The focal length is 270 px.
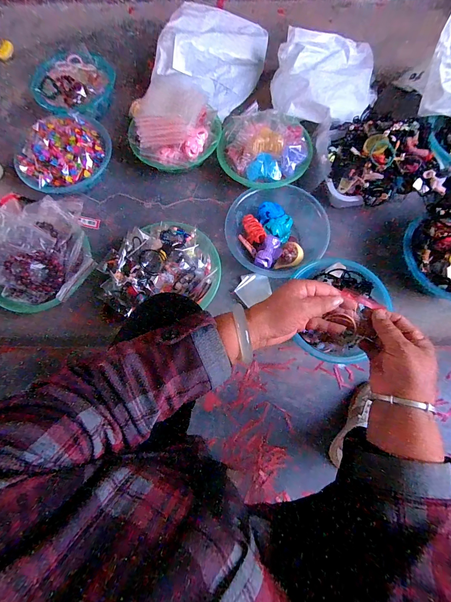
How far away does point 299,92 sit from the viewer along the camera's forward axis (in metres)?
0.702

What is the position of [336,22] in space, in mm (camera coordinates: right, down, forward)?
(399, -1000, 964)

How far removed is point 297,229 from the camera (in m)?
0.711

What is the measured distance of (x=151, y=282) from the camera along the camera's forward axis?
560mm

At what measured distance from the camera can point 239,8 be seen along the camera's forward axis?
976 mm

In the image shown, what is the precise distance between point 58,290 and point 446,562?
0.727m

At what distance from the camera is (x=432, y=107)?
2.295 feet

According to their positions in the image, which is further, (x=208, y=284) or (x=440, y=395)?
(x=440, y=395)

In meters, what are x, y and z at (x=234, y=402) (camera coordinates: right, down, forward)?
(0.027, 0.291, 0.771)

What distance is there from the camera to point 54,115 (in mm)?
697

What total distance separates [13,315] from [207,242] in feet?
1.551

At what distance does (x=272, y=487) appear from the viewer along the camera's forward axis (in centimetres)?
70.0

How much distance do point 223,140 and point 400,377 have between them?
67.2cm

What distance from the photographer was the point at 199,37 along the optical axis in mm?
722

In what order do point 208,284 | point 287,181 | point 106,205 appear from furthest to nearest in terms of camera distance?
point 106,205, point 287,181, point 208,284

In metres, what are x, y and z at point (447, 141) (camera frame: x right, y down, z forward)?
(0.569, -0.408, 0.687)

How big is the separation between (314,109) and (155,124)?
1.344ft

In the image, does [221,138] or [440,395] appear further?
[440,395]

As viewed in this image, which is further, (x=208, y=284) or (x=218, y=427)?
(x=218, y=427)

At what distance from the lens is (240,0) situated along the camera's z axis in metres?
0.957

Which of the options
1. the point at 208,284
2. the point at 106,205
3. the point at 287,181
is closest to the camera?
the point at 208,284

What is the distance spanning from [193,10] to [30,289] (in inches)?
36.00

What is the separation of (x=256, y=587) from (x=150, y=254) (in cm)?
51.6
